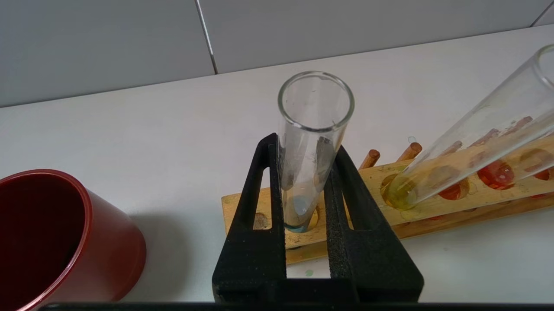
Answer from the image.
Range to the cup at (56, 241)? (Unit: cm) No need to be exact. Just the number.
=> 21
From where the camera sits, does pixel (196, 260) lie nearer than pixel (131, 36)? Answer yes or no.
=> yes
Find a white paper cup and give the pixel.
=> white paper cup not found
What depth does the camera see pixel (292, 63) at? (Unit: cm) No need to be exact. Just the number.
=> 34
